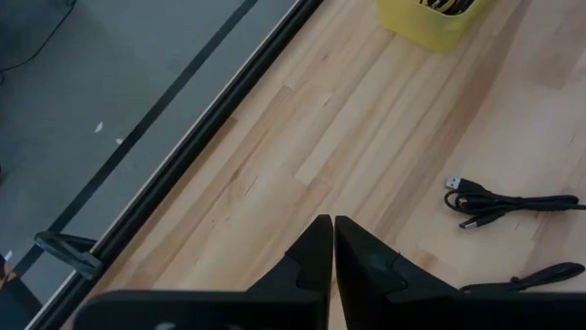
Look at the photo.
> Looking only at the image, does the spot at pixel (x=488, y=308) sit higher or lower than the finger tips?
In the image, the spot at pixel (x=488, y=308) appears lower than the finger tips.
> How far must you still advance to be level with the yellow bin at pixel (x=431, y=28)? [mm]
Something like 338 mm.
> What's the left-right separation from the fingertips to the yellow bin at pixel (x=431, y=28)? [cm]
Should be 14.5 cm to the right.
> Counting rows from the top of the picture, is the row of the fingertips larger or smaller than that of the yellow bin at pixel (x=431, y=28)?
The row number is larger for the fingertips.
